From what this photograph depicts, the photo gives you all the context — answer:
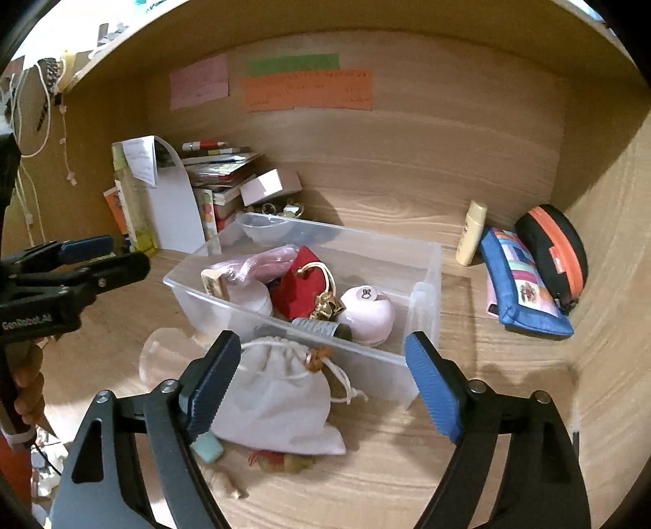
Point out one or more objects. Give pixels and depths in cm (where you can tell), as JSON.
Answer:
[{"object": "clear plastic bin", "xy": [423, 280]}, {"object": "blue pencil case", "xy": [519, 285], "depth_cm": 21.9}]

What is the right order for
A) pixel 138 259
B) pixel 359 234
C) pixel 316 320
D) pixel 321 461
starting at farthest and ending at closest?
pixel 359 234 > pixel 316 320 > pixel 321 461 > pixel 138 259

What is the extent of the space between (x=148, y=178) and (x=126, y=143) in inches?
3.78

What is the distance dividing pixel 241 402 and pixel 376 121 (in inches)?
14.50

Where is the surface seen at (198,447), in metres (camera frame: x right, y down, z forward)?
(-0.098, 0.141, 0.146)

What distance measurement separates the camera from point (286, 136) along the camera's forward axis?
358 mm

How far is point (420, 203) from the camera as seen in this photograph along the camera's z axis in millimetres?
363

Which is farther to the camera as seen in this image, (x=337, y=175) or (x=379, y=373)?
(x=337, y=175)

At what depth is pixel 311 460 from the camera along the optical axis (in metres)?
0.151

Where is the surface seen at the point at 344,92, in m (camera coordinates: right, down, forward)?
(0.033, -0.256, 0.295)

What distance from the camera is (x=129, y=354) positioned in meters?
0.224

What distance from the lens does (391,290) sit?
12.27 inches

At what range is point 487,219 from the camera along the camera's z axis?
0.336 metres

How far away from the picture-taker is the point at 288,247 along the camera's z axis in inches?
12.21

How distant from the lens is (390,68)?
10.02 inches

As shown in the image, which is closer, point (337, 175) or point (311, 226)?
point (311, 226)

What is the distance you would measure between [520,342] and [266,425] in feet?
0.968

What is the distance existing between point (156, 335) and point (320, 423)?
0.484 ft
